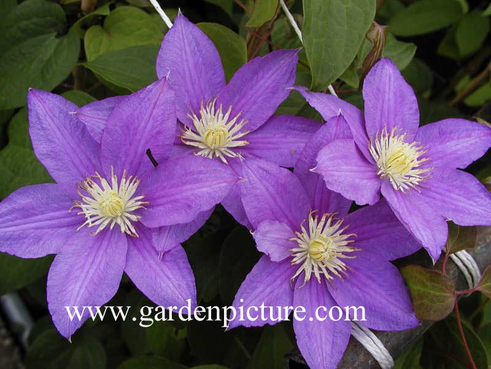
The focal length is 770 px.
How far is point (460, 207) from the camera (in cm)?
44.7
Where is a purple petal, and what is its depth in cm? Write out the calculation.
Pixel: (85, 276)
Opposite edges: (55, 325), (113, 230)
Size in the image = √((113 - 55)² + (325 - 230)²) = 111 px
Physical size ≈ 6.2 cm
Depth = focal length × physical size / size in the image = 770 × 6.2 / 111 = 43.0 cm
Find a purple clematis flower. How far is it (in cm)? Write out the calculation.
Pixel: (230, 105)
Opposite edges: (167, 33), (285, 166)
Size in the image = √((285 - 167)² + (166 - 33)²) = 178 px
Physical size ≈ 10.5 cm
Depth = focal length × physical size / size in the image = 770 × 10.5 / 178 = 45.4 cm
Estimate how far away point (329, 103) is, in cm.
43.6
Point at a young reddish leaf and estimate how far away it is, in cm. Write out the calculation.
Pixel: (429, 292)
Opposite edges: (410, 265), (446, 315)
Size in the image = √((446 - 410)² + (315 - 265)²) = 62 px
Physical size ≈ 3.6 cm
Depth = focal length × physical size / size in the image = 770 × 3.6 / 62 = 44.7 cm
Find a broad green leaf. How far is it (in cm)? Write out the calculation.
Pixel: (121, 32)
Opposite edges: (84, 43), (155, 23)
Size in the image = √((155 - 84)² + (43 - 23)²) = 74 px
Physical size ≈ 5.2 cm
Depth = focal length × physical size / size in the image = 770 × 5.2 / 74 = 54.1 cm
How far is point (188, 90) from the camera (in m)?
0.455
